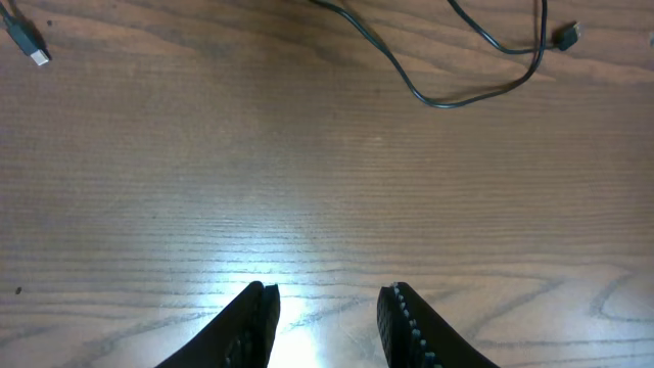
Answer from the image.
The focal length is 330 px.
How far to the left or right of where the gripper is pointing is the black plug at [568, 34] (cm)? Digits only. Positive means right.

+19.9

In the gripper's frame of reference, is the black plug at [568, 34] up or down from the jaws' axis, and how much (cm)? Digits only. Use signs: + is up.

+6.4

How far ahead along the tool axis is the black plug at [568, 34] from the TCP (cm)? Digits only.

22.9

